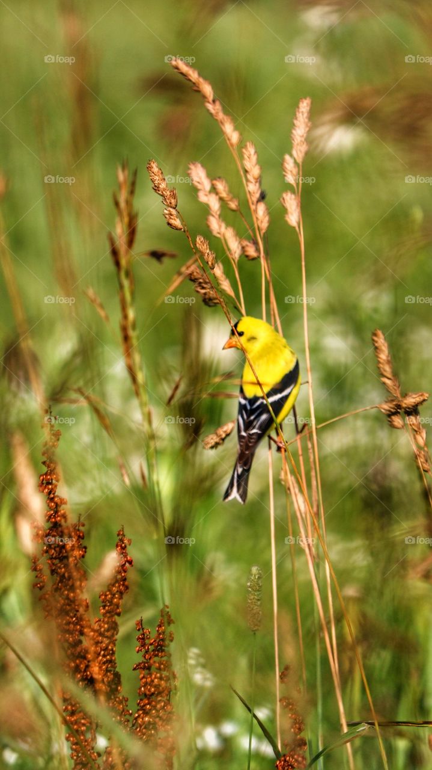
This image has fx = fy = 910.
1. What's larger, the yellow finch or the brown seed head at (385, 363)?
The yellow finch
2. Camera-wise, the brown seed head at (385, 363) or the yellow finch, which is closer?
The brown seed head
3. Can the hand, opened 2 centimetres, get around the dry grass stalk at (130, 308)? Write 1 for yes and 0 for no.
1
